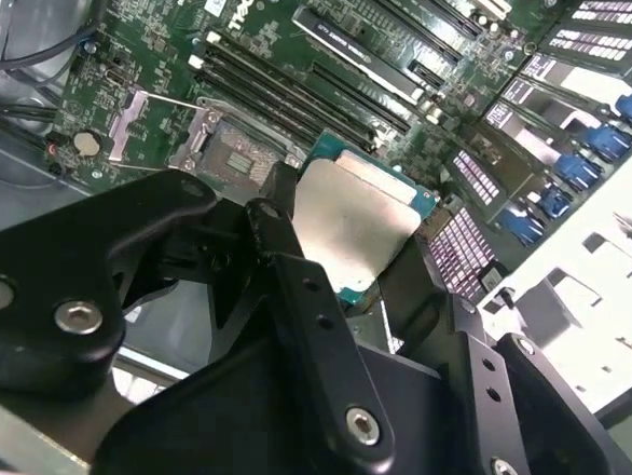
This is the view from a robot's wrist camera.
The camera is separated from pixel (x=602, y=388) by 51.7 centimeters.
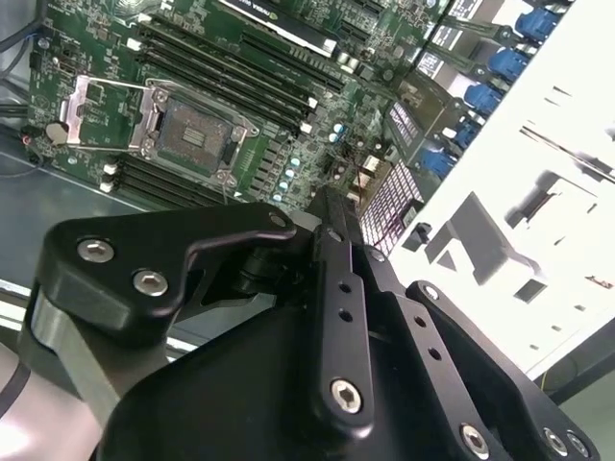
The camera is separated from pixel (x=447, y=272) by 43.7 centimeters.
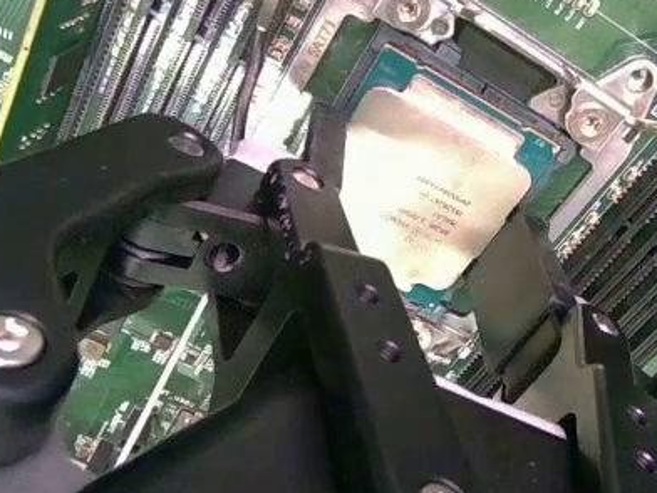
The camera is separated from pixel (x=190, y=388) by 20.2 centimeters.
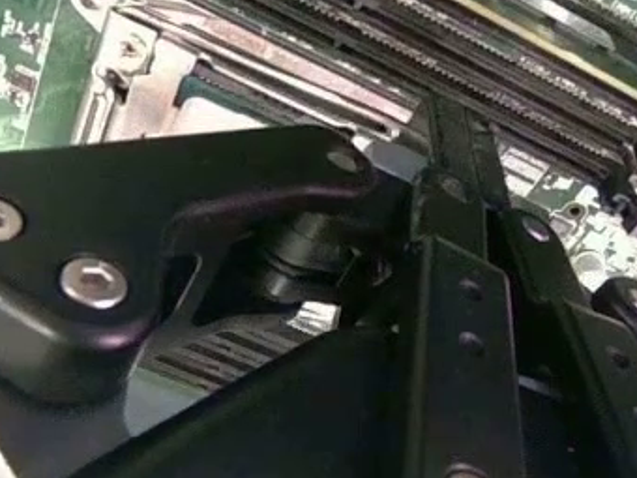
The camera is separated from pixel (x=519, y=328) by 10.5 centimeters.
